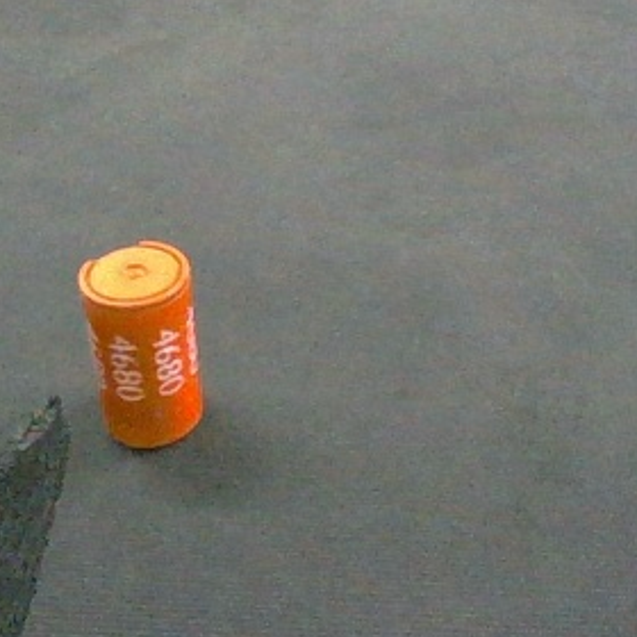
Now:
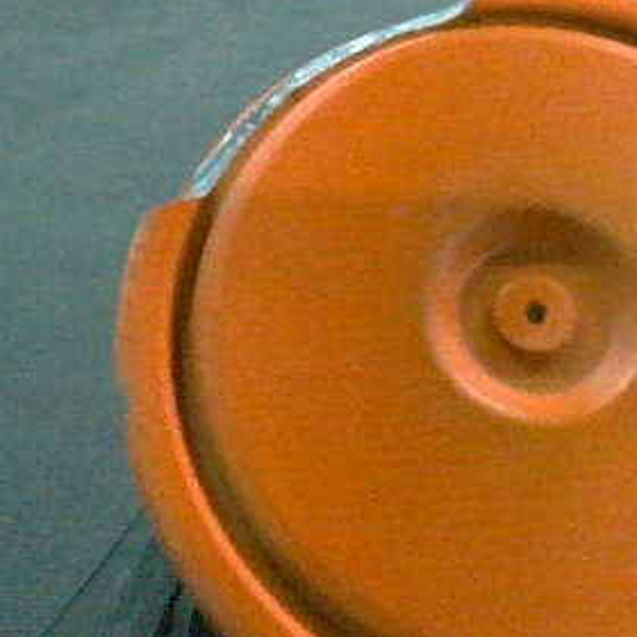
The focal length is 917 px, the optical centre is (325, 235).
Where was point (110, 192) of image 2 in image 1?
[110, 194]
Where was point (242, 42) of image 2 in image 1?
[241, 44]
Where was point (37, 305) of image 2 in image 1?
[38, 307]
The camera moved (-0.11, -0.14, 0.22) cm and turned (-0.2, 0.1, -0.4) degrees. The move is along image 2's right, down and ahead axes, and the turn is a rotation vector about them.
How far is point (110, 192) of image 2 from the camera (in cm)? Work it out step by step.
In image 1: (110, 194)
Lens distortion: small
Corrected for the turn = (110, 194) rotated by (0.2, -0.1, 0.4) degrees = (109, 189)
Disparity in y = 189 − 192 = -3 px, too small to triangulate
Depth by eye ≈ 60.8 cm
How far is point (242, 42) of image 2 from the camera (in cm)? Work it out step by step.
In image 1: (241, 44)
Lens distortion: small
Corrected for the turn = (241, 44) rotated by (0.2, -0.1, 0.4) degrees = (241, 40)
Disparity in y = 40 − 42 = -2 px, too small to triangulate
Depth by eye ≈ 87.0 cm
